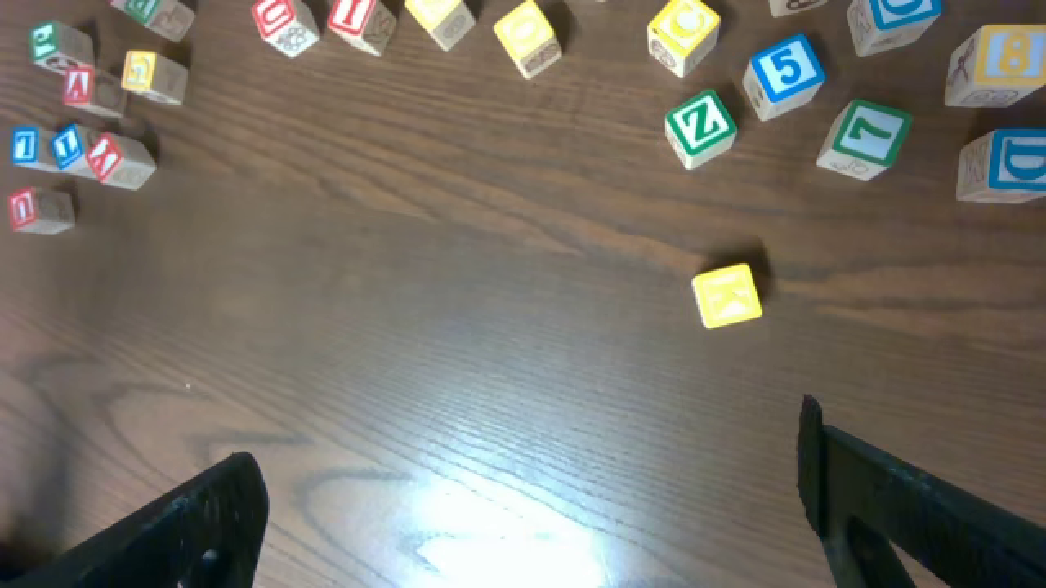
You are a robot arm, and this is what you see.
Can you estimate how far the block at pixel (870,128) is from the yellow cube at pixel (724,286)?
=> 4.3 inches
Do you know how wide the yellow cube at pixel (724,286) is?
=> 1.2 inches
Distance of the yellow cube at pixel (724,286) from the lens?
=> 11.5 inches
